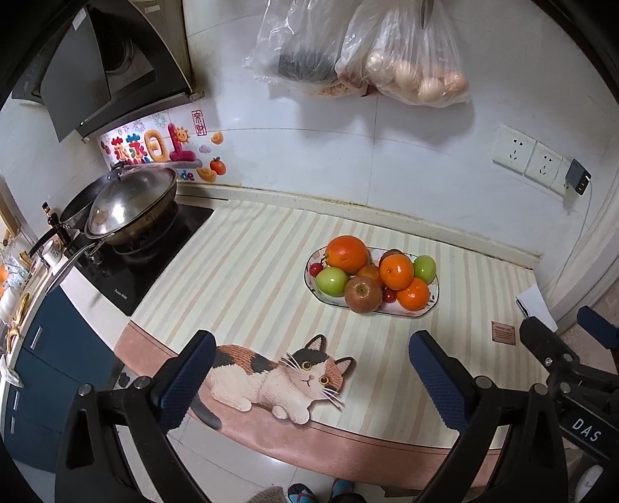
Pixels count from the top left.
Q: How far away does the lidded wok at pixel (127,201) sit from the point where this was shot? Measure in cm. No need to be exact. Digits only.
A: 45
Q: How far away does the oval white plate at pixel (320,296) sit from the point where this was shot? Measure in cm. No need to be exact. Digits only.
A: 44
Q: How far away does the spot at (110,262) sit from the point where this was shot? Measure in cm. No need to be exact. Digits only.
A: 55
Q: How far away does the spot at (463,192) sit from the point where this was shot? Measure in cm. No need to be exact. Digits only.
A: 45
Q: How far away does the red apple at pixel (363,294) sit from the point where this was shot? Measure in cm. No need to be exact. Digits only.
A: 37
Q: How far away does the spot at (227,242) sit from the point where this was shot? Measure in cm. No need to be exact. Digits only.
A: 59
